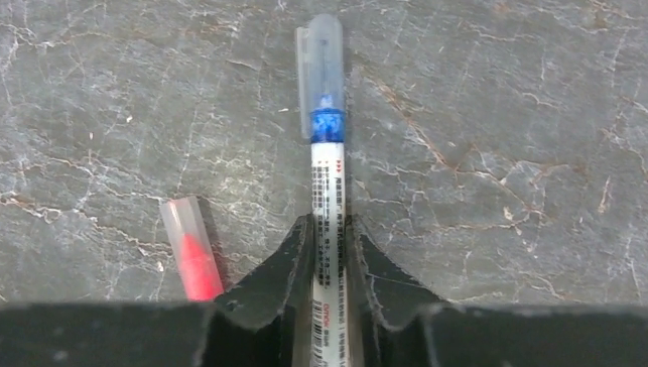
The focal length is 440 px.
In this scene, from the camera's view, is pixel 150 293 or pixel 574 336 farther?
pixel 150 293

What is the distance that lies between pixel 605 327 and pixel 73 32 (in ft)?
0.603

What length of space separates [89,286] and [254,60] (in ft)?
0.336

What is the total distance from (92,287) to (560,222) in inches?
6.67

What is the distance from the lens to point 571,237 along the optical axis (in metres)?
0.148

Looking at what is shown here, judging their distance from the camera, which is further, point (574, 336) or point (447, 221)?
point (447, 221)

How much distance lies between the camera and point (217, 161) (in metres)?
0.157

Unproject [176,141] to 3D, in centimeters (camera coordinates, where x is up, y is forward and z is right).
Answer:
(1.5, 15.8, -5.3)

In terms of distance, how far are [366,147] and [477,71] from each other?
1.84 inches

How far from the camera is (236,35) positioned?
0.156 m

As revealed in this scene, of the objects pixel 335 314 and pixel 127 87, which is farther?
pixel 127 87

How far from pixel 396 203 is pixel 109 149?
10.6 centimetres

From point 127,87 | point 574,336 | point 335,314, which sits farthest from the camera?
point 127,87

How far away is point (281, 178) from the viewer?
0.156m

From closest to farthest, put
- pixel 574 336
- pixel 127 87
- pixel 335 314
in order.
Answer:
pixel 574 336
pixel 335 314
pixel 127 87

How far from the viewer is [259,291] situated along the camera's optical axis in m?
0.083

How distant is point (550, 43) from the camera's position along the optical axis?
0.482ft

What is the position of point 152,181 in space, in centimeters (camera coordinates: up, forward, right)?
(0.1, 15.9, -6.2)

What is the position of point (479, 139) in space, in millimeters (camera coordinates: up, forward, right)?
(15, 150, 54)

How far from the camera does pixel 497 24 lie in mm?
148

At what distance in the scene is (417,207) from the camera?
0.499ft

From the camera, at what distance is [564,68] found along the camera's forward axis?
0.147 metres

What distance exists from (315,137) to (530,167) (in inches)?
2.95
